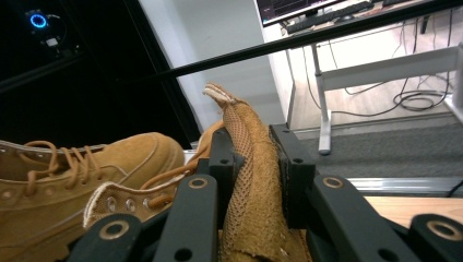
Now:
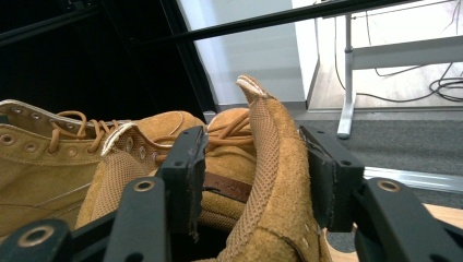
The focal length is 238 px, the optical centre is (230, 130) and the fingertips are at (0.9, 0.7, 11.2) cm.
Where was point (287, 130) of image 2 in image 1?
[260, 134]
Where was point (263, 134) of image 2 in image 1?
[236, 142]
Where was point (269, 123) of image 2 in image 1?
[241, 129]
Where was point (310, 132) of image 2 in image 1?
[276, 132]
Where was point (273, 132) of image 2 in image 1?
[246, 138]
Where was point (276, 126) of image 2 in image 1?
[248, 130]
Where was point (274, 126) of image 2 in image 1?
[246, 130]
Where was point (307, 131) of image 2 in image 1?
[274, 131]
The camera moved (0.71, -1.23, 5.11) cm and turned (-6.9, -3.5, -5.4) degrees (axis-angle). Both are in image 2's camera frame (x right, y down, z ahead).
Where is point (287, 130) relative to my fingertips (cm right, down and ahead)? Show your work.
In image 1: (260, 134)
Lens distortion: small
Corrected for the turn = (260, 134) rotated by (6.9, 3.5, 5.4) degrees = (276, 109)
Disparity in y = 109 - 130 = -21 px
Pixels from centre = 109 - 130 = -21 px
Depth = (focal length · move down - pixels from centre · move ahead) / disparity = (238 · (-1.23) - (-21) · 5.11) / (-21) = (-292.74 - (-107.31)) / (-21) = -185.43 / (-21) = 8.8 cm
Right of the camera = (x - centre x) · depth / focal length = (287 - 230) · 8.8 / 238 = 2.1 cm
Down from the camera = (y - centre y) · depth / focal length = (130 - 130) · 8.8 / 238 = 0.0 cm
Offset = (right, down, depth) - fingertips = (2.1, 0.0, 8.8) - (0.9, 0.7, 11.2) = (1.2, -0.7, -2.4) cm
If I closed now, would that point be between the fingertips? maybe
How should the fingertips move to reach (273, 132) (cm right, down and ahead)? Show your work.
In image 1: (246, 138)
Lens distortion: small
Corrected for the turn = (246, 138) rotated by (6.9, 3.5, 5.4) degrees = (261, 111)
Disparity in y = 111 - 132 = -21 px
Pixels from centre = 111 - 130 = -19 px
Depth = (focal length · move down - pixels from centre · move ahead) / disparity = (238 · (-1.23) - (-19) · 5.11) / (-21) = (-292.74 - (-97.09)) / (-21) = -195.65 / (-21) = 9.3 cm
Right of the camera = (x - centre x) · depth / focal length = (273 - 230) · 9.3 / 238 = 1.7 cm
Down from the camera = (y - centre y) · depth / focal length = (132 - 130) · 9.3 / 238 = 0.1 cm
Offset = (right, down, depth) - fingertips = (1.7, 0.1, 9.3) - (0.9, 0.7, 11.2) = (0.8, -0.6, -1.9) cm
If I closed now, would that point be between the fingertips? maybe
